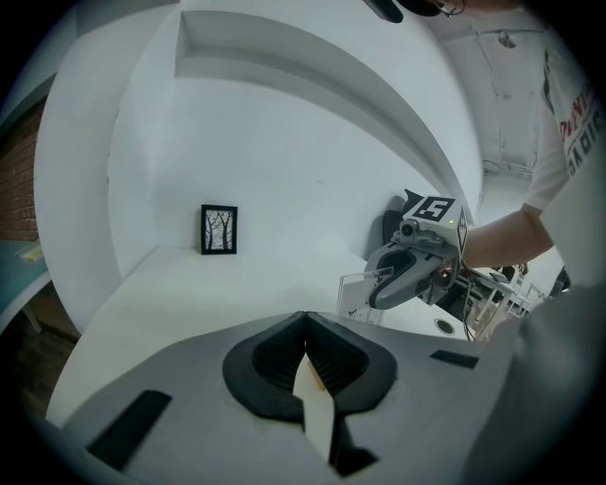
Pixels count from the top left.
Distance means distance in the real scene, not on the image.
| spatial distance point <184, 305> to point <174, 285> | 72 millimetres. |
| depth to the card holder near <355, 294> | 137 millimetres. |
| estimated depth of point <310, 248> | 606 millimetres. |
